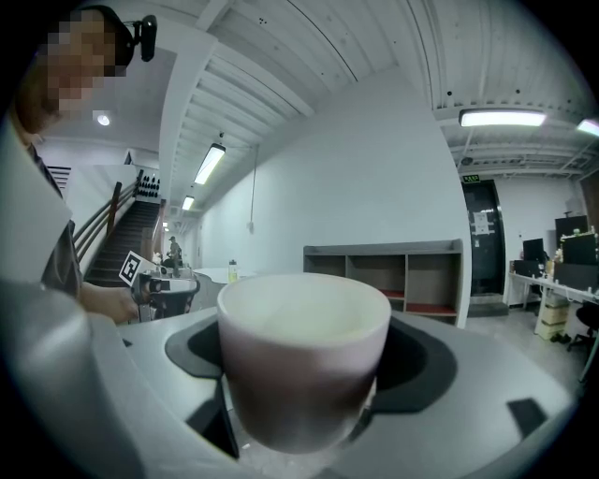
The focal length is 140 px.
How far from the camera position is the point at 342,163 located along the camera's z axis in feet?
3.272

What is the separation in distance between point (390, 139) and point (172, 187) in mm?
4463

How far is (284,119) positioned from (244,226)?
5.015 feet

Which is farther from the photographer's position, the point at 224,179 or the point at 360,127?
the point at 224,179

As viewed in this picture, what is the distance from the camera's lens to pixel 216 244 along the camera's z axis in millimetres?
2750

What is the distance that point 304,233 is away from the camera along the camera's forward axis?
1193mm

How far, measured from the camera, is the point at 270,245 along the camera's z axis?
58.34 inches

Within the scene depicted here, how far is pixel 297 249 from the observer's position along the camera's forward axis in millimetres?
1234

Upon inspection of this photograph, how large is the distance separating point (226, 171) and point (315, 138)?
2.186 metres

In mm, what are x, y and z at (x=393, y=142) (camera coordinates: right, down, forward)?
(619, -641, 742)

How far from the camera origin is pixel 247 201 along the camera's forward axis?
192.6 cm

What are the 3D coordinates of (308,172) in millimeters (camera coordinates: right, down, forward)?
(66, -597, 1217)

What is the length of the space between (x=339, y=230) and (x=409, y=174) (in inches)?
23.00

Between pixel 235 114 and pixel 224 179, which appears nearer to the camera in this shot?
pixel 235 114

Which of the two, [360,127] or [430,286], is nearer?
[430,286]

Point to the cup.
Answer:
(301,360)

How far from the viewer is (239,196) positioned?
214.6cm

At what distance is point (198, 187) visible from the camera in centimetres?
302.9
